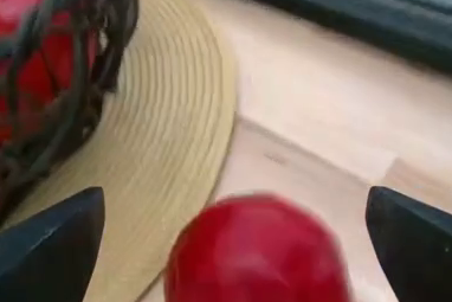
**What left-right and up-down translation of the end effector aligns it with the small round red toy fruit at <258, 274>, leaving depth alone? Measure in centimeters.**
Right 0.7 cm, down 2.3 cm.

